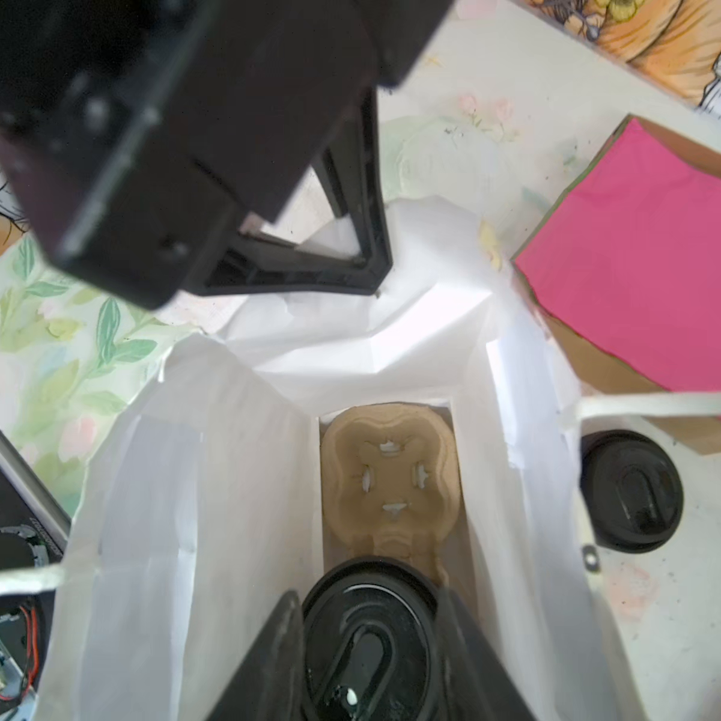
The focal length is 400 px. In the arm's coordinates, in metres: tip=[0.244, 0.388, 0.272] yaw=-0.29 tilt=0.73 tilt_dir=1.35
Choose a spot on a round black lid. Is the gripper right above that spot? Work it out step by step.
Round black lid: at (366, 649)
Going straight down, the gripper lands at: (390, 526)
Gap right in the image ≈ -0.011 m
Gap up in the image ≈ -0.045 m
Image right, in the arm's axes = (cos(yaw), sin(yaw)) = (cos(-0.29), sin(-0.29)) = (0.958, -0.286)
Image up, in the arm's axes = (-sin(yaw), cos(yaw)) = (0.286, 0.958)
Move = gap right · image right + gap up · image up = -0.011 · (0.958, -0.286) + (-0.045) · (0.286, 0.958) = (-0.023, -0.040) m
Goal = tip + move = (0.244, 0.388) + (-0.023, -0.040) = (0.221, 0.348) m
Length of the move = √((-0.023)² + (-0.040)²) = 0.046 m
Lined up (within 0.02 m)? 0.046 ≥ 0.02, so no
